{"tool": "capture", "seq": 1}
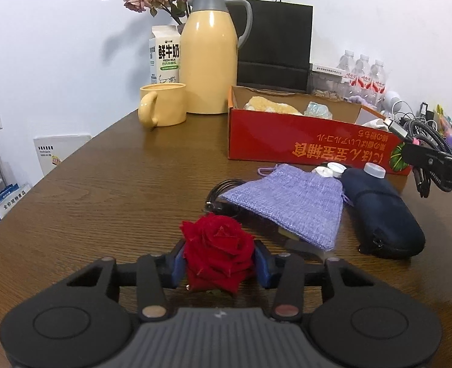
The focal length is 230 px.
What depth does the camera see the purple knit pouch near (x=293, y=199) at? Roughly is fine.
approx. 20 cm
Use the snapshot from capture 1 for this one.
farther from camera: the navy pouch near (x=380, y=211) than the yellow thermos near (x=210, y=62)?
nope
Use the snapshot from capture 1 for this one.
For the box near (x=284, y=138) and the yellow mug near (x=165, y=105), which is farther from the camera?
the yellow mug
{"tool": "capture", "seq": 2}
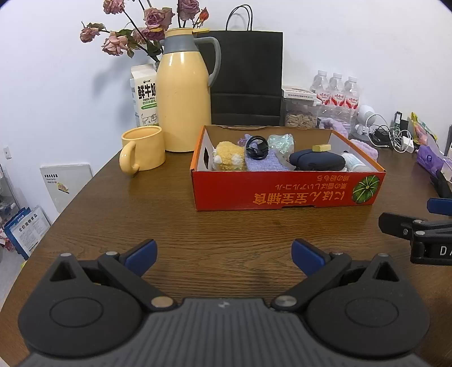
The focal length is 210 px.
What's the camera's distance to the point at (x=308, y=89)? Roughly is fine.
approx. 65 cm
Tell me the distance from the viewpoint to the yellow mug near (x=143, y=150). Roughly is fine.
approx. 41 cm
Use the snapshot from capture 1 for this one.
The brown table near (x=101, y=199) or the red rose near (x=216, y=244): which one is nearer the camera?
the red rose
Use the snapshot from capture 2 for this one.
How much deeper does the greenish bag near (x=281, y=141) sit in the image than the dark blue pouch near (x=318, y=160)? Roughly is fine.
approx. 12 cm
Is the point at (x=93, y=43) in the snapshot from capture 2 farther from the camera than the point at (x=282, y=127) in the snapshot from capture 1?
yep
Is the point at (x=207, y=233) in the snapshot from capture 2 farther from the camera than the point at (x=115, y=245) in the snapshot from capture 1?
yep
